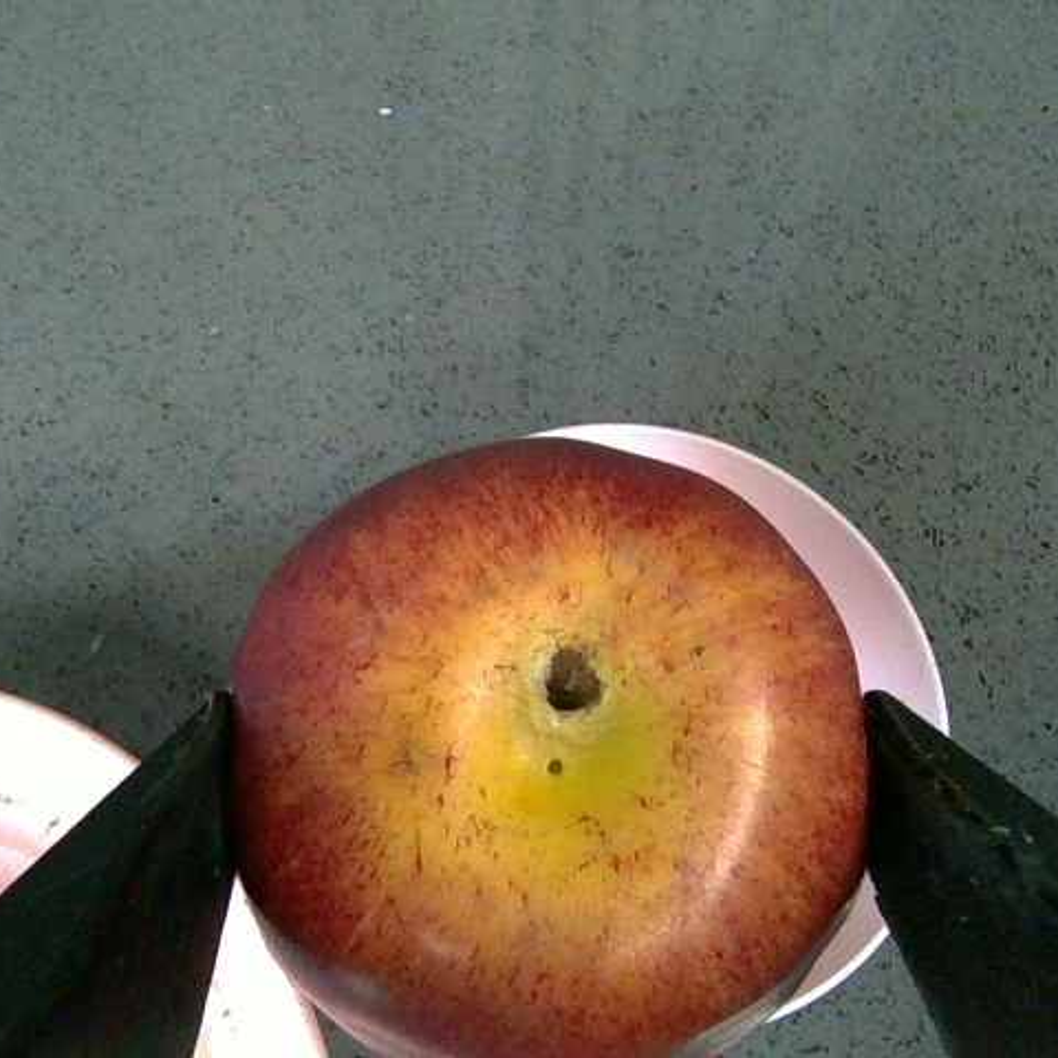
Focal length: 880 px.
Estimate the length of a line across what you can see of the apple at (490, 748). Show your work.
Real size ≈ 6.4 cm
Edge pixels: (236, 754), (864, 741)
Size in pixels = sqrt((864 - 236)^2 + (754 - 741)^2) = 628 px
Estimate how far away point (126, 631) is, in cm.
23.1
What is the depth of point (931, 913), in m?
0.084
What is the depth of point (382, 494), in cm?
9.7
